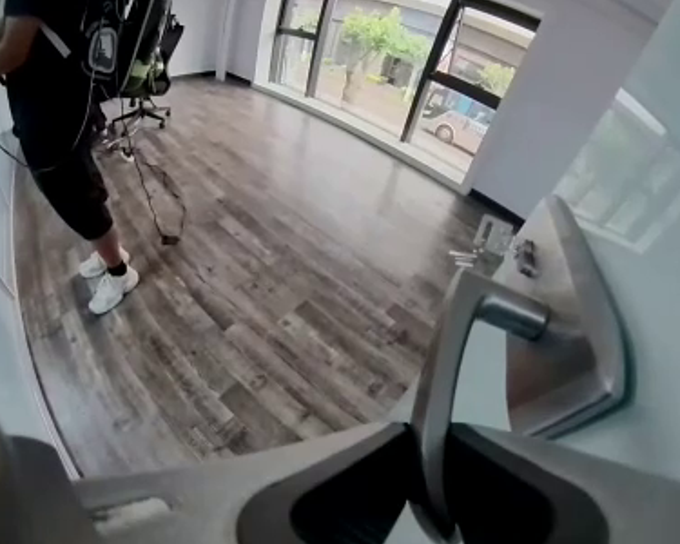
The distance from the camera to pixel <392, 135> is 3.1 m.
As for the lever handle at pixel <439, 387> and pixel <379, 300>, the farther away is pixel <379, 300>.
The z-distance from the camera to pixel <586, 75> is 1.3 m.
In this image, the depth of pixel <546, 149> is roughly 1.7 m.
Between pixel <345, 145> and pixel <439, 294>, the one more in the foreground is pixel <439, 294>.
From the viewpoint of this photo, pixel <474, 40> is 2.0 m away.
